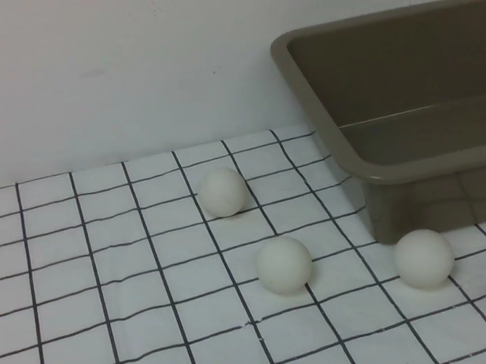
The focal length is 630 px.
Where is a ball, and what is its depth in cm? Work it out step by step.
Pixel: (422, 250)
Edges: (424, 229), (424, 289)
Apparent span = 289 - 229 = 60 px
True span ≈ 4.1 cm
Depth = focal length · true span / apparent span = 630 · 4.1 / 60 = 43.0 cm
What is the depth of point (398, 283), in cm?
45.9
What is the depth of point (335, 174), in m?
0.542
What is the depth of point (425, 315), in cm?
43.5
